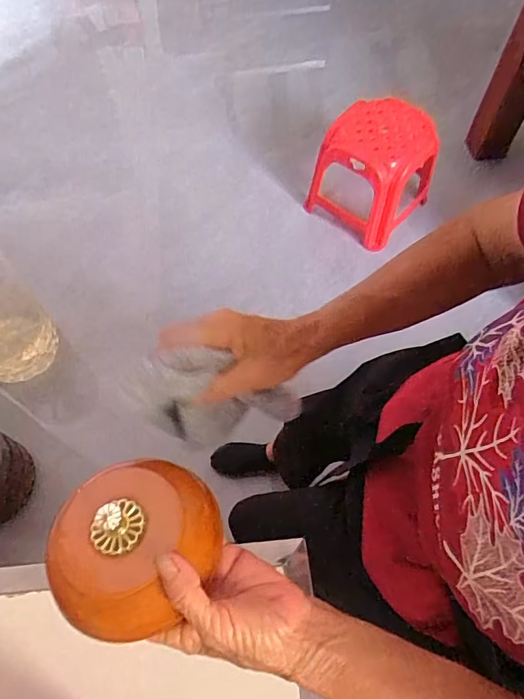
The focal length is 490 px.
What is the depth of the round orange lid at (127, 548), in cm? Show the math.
Edge pixels: (134, 461), (134, 642)
Actual size: about 12.2 cm
Apparent size = 642 - 461 = 181 px
Depth = focal length * actual size / apparent size = 490 * 12.2 / 181 = 33.0 cm
